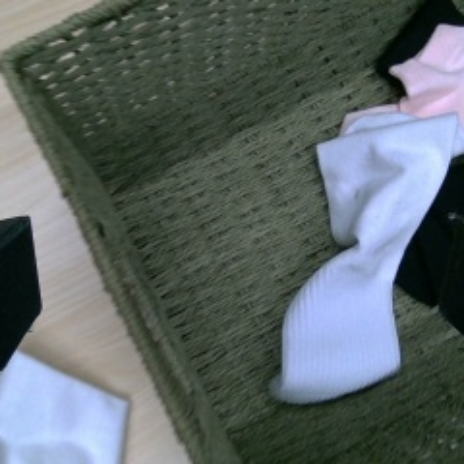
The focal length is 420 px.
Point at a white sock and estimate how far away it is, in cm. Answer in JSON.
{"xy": [383, 165], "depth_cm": 25.4}
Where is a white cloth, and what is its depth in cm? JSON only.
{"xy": [47, 420], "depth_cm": 27.0}
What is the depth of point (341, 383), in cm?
23.9
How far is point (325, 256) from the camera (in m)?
0.279
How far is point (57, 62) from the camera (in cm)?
19.7
